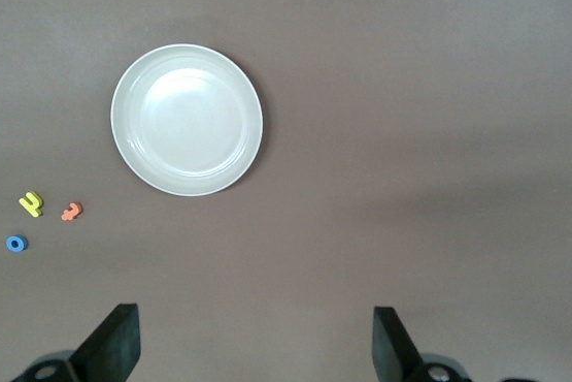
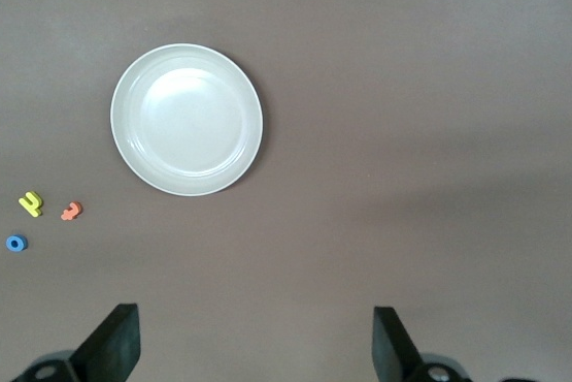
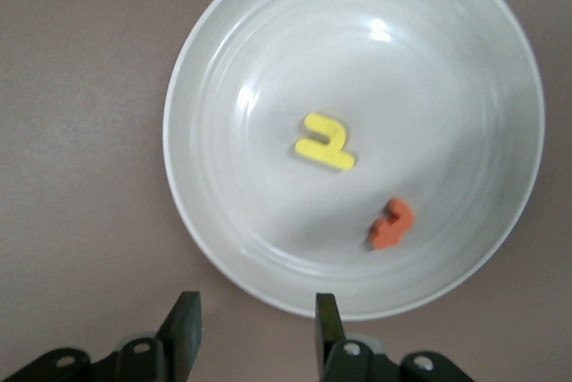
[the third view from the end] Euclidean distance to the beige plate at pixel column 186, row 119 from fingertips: 16.4 in
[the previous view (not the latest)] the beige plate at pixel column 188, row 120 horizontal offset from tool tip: left 4.6 in
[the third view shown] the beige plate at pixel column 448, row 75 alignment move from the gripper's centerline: right 4.0 in; up 4.1 in
